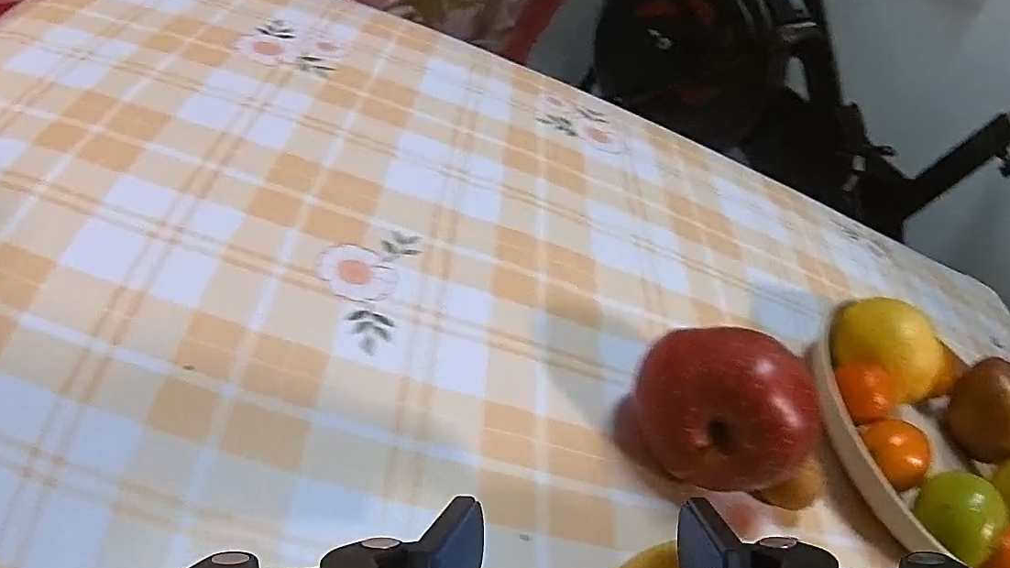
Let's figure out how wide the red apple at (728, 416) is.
6.5 cm
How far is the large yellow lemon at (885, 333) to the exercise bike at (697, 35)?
118.0 cm
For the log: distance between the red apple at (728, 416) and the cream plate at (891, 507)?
10.5 cm
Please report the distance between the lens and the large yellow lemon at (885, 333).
32.1 cm
